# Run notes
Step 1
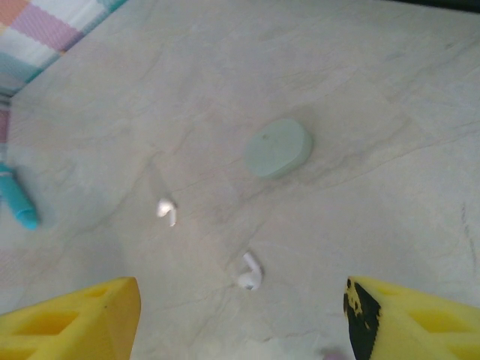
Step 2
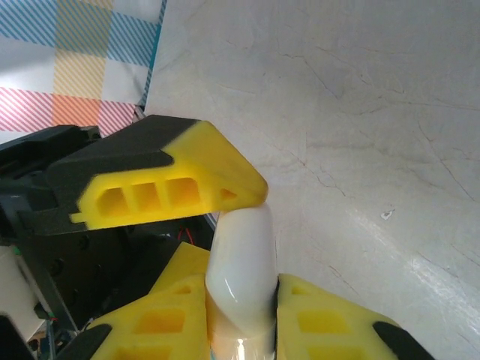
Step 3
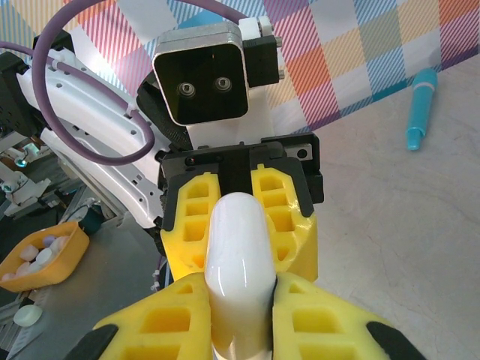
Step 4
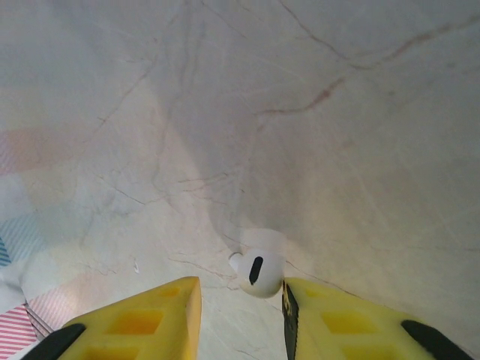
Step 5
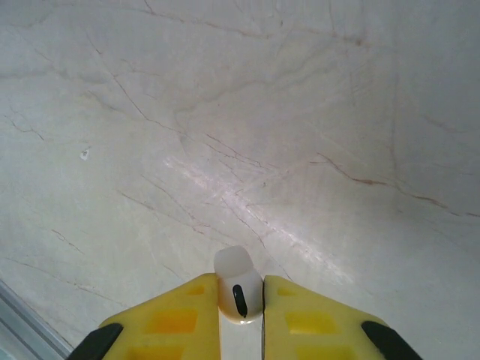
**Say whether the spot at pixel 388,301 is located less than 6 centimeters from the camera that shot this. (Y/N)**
N

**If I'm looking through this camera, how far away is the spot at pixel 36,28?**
17.2 centimeters

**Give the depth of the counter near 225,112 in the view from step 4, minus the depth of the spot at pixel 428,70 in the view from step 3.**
-51.3 centimeters

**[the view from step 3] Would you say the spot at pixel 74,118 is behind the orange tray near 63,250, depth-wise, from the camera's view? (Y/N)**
N

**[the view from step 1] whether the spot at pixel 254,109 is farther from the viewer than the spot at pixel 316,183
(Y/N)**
Y

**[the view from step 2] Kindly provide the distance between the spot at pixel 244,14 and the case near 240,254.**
34.4 centimeters

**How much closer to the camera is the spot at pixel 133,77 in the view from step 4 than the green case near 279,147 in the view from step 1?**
10.8 centimeters

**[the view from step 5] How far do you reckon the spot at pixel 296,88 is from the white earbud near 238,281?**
8.1 centimeters

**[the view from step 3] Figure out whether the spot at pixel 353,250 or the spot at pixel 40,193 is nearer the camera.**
the spot at pixel 353,250

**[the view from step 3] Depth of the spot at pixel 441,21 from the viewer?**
66.3 centimeters

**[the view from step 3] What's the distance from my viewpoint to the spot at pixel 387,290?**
37.2 centimeters

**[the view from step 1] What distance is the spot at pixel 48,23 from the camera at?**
53.6 centimeters

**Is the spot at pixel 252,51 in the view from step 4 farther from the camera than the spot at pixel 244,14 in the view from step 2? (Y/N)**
N

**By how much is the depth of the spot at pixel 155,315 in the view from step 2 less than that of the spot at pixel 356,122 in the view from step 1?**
16.2 centimeters

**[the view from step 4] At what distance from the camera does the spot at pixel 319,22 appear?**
7.4 centimeters

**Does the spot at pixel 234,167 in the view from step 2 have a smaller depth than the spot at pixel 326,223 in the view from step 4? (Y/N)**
N

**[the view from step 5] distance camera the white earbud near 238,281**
8.5 centimeters

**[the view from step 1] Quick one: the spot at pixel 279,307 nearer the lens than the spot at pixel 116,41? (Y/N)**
Y

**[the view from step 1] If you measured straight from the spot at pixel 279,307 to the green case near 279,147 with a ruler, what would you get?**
13.4 centimeters

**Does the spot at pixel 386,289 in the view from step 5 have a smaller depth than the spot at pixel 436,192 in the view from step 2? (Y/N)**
Y

